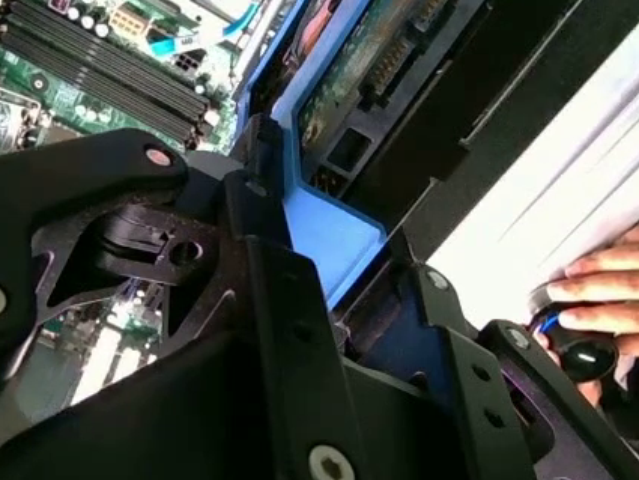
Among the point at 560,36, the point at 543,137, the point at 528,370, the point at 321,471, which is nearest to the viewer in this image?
the point at 321,471

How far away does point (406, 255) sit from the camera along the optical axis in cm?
14.1

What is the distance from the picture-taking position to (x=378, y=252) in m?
0.140

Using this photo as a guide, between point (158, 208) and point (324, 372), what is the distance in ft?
0.147

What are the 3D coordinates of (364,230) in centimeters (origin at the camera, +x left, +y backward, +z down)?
(-1.0, -13.7, -0.2)

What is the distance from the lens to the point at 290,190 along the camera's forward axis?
0.135 m

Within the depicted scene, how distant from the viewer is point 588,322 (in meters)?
0.440

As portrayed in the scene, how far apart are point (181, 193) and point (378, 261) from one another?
5.4 centimetres

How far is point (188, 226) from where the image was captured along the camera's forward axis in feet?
0.354

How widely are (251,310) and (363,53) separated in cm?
8.0

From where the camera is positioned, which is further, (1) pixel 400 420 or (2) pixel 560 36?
(2) pixel 560 36

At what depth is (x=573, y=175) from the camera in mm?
423

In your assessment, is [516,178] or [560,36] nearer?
[560,36]

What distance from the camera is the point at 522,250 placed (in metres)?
0.456

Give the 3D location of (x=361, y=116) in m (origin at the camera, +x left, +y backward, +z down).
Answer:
(-0.010, -0.137, -0.028)

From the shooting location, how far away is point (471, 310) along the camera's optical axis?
487 millimetres

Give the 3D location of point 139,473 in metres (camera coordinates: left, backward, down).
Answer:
(0.019, -0.062, 0.024)

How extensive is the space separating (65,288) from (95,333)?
384 mm

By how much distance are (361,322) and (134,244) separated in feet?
0.182

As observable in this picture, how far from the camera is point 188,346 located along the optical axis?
0.082 m

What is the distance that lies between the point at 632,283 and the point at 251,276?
1.330 feet

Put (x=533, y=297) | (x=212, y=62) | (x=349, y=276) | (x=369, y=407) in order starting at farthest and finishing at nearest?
(x=533, y=297), (x=212, y=62), (x=349, y=276), (x=369, y=407)

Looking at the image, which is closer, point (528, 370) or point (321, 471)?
point (321, 471)
